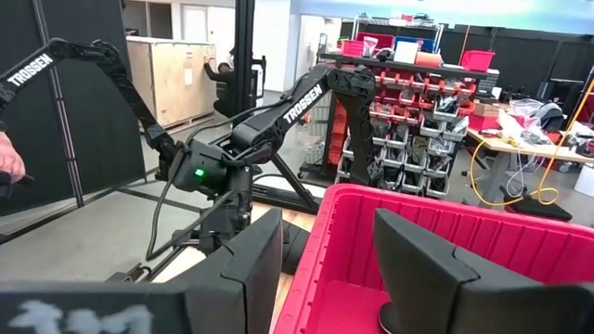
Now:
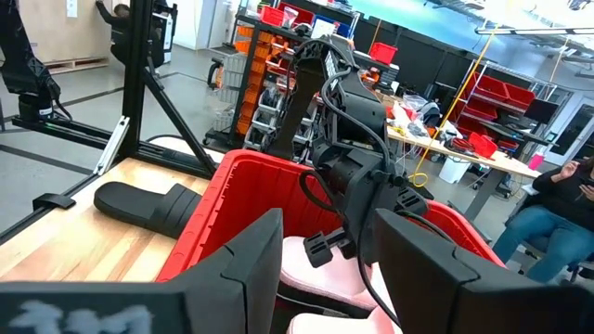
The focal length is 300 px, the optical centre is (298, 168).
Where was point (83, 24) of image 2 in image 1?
[195, 87]
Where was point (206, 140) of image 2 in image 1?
[300, 174]
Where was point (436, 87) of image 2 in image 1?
[553, 85]
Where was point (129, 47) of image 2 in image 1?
[234, 102]
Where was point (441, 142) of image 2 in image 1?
[571, 148]
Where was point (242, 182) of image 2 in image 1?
[345, 216]
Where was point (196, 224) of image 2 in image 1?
[308, 260]
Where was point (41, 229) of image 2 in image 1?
[179, 265]
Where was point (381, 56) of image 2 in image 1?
[476, 63]
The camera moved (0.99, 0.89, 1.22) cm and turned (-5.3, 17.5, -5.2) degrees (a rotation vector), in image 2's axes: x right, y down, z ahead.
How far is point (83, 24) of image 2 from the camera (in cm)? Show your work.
In image 1: (195, 87)
Lens distortion: small
Without the rotation = (195, 87) rotated by (5.3, -17.5, 5.2) degrees = (82, 23)
Disparity in x = 82 - 83 = -1 px, too small to triangulate
Depth by eye ≈ 324.9 cm
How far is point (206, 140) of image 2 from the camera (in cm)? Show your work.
In image 1: (300, 174)
Lens distortion: small
Without the rotation = (300, 174) rotated by (5.3, -17.5, 5.2) degrees = (206, 141)
Disparity in y = 141 - 140 = 1 px, too small to triangulate
Depth by eye ≈ 284.5 cm
